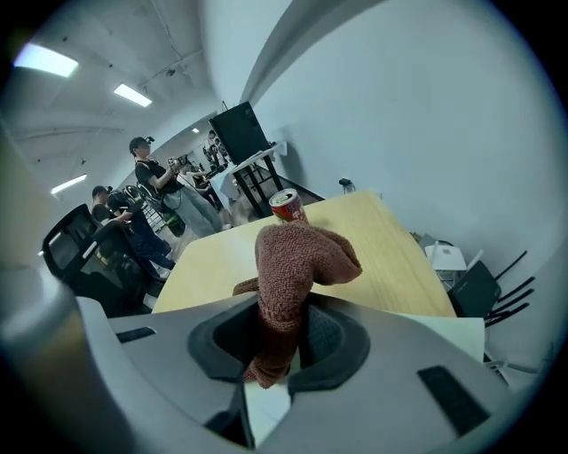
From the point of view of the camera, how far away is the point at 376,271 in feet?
0.507

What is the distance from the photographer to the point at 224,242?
0.355 metres

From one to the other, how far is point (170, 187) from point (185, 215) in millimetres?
378

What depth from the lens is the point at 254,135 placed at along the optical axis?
3.693 ft

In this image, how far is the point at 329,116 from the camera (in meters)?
0.707

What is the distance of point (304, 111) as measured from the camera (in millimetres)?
866

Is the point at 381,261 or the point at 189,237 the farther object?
the point at 189,237

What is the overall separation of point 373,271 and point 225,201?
1623 mm

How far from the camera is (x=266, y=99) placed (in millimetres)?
1203

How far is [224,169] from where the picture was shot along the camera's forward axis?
4.466ft

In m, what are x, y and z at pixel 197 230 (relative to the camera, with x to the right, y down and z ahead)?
(-1.119, 0.079, 1.591)

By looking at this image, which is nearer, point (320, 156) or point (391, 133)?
point (391, 133)

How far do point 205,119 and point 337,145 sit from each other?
14.116 feet

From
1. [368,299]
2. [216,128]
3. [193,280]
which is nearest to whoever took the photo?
[368,299]

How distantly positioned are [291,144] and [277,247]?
1587mm

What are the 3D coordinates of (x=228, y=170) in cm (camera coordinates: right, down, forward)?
(-53.8, -53.2, 123.0)

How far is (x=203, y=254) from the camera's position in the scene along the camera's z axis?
352 mm

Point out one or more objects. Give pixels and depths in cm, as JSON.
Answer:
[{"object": "brown cloth", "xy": [297, 254], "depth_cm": 7.3}]
